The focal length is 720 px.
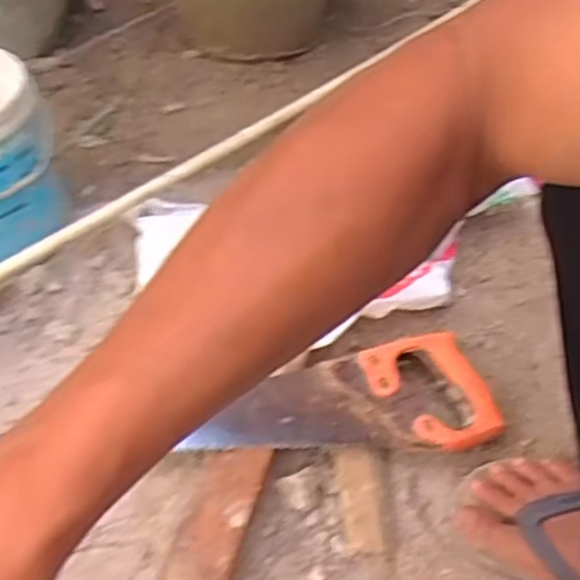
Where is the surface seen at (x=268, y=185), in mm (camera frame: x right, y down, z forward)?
(-8, -41, 281)

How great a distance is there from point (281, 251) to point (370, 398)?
39.2 centimetres

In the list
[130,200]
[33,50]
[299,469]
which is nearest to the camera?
[299,469]

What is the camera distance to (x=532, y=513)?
0.588 meters

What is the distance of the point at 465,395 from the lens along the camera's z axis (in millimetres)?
643

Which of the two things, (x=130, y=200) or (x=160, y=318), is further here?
(x=130, y=200)

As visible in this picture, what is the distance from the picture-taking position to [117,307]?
30.03 inches

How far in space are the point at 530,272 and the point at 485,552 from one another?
0.302 m

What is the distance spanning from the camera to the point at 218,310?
10.48 inches

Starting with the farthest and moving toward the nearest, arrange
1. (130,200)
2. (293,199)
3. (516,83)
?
(130,200) > (293,199) > (516,83)

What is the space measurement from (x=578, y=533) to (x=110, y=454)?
0.449 metres

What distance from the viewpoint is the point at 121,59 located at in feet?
3.338

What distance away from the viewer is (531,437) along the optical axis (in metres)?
0.653

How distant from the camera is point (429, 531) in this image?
615 millimetres

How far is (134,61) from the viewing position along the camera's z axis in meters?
1.010

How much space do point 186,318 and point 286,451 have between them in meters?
0.393

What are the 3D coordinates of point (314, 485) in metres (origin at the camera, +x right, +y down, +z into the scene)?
(0.021, 0.167, 0.615)

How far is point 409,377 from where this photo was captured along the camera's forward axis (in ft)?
2.267

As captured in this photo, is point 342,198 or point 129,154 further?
point 129,154

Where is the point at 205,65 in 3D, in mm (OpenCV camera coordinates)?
(-114, -306, 986)

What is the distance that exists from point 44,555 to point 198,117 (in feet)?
2.490

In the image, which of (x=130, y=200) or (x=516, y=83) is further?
(x=130, y=200)

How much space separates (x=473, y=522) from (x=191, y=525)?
23.2cm
